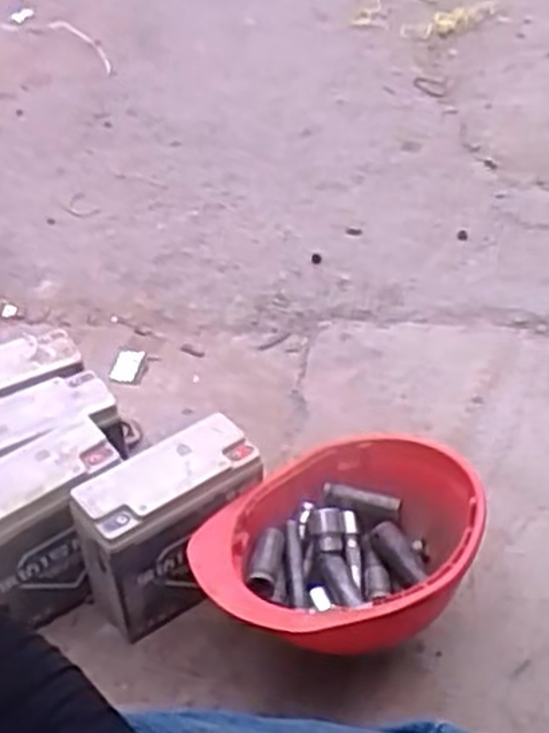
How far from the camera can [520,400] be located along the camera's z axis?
3.695 ft

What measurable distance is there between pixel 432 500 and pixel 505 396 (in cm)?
30.7

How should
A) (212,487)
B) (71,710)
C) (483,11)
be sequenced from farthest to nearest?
(483,11), (212,487), (71,710)

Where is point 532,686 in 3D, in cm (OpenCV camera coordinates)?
(23.8, 29.6, 84.0)

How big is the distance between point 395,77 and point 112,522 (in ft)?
3.813

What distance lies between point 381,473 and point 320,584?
12.3 centimetres

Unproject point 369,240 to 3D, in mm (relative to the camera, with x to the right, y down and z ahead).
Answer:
(138, -179, 1384)

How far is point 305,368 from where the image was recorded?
1194 mm

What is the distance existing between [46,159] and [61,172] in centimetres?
4.3

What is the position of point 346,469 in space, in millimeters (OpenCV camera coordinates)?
(72, 103, 919)

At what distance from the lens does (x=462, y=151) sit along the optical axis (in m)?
1.554

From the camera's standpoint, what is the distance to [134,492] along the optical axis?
0.834 m

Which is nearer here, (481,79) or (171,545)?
(171,545)

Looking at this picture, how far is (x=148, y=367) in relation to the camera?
119.4cm

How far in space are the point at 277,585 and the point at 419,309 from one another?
0.550 meters

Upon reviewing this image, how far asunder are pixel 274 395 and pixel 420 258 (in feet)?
1.097

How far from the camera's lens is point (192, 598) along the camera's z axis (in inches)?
36.27

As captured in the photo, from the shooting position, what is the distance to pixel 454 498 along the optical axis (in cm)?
85.2

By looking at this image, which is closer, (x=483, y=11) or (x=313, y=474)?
(x=313, y=474)

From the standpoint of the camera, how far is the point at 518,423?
110.2cm

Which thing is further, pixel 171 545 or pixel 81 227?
pixel 81 227

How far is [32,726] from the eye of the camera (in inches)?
12.79

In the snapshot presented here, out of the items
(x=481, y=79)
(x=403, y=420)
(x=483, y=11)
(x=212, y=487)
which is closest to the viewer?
(x=212, y=487)
